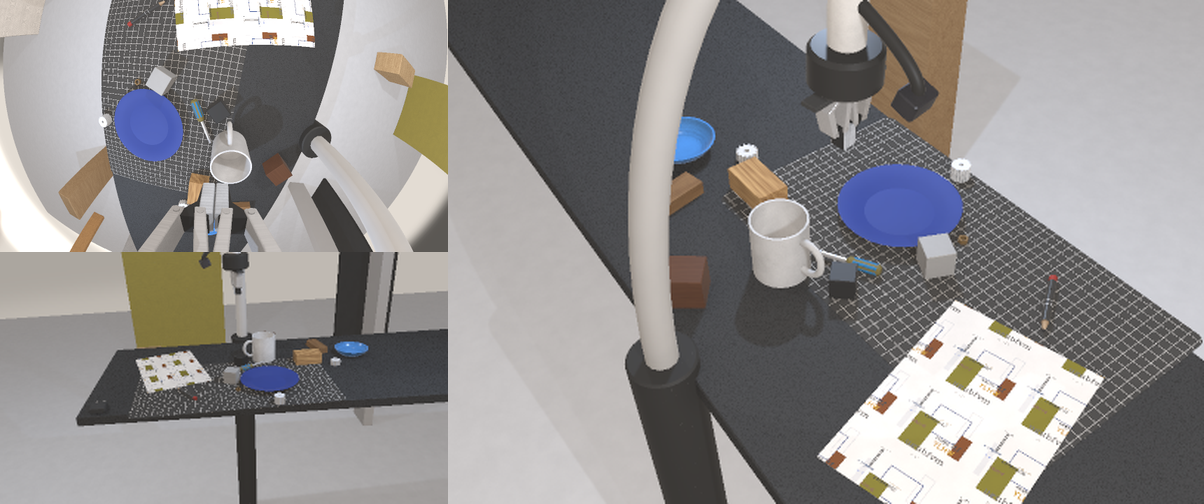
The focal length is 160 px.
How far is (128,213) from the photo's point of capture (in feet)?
1.66

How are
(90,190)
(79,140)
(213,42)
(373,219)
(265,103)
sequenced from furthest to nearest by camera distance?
(79,140) > (90,190) > (265,103) > (213,42) > (373,219)

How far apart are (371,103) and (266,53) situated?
5.836 ft

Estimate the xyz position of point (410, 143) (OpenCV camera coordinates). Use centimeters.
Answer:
(231.5, 21.4, 108.5)

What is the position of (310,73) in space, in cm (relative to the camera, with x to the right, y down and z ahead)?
(19.6, -11.7, 32.1)

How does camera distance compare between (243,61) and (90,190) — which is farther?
(90,190)

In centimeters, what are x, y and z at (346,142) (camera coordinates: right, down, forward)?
(132.0, 17.7, 142.1)

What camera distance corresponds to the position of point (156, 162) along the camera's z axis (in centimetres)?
40.7

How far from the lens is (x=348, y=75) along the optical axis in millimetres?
1162

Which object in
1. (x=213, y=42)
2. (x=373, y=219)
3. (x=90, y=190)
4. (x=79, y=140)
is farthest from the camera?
(x=79, y=140)

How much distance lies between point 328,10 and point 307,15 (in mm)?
69

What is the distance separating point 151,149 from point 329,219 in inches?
70.66

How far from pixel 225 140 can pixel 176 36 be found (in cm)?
23.8

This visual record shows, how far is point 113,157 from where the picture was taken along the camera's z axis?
405 mm

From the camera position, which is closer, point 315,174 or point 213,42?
point 213,42

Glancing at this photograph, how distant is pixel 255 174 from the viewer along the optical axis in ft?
1.38

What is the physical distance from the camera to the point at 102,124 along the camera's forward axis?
340 mm

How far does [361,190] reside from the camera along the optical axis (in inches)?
6.79

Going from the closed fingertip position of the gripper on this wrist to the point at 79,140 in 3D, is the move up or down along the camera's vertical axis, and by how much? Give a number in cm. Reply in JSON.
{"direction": "down", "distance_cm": 11.8}

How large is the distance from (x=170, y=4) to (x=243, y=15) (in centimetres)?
15.6

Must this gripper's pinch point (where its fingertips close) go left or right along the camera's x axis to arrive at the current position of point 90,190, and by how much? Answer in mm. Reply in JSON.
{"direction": "left", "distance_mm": 1120}

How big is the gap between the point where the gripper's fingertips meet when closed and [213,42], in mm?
284

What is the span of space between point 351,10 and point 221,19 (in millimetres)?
1586

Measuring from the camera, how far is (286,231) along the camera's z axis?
6.493ft

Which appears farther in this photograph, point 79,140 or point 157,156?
point 79,140

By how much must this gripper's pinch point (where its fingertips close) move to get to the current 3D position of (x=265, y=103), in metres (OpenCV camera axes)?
(0.097, -0.102, 0.228)

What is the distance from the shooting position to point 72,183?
83.2 centimetres
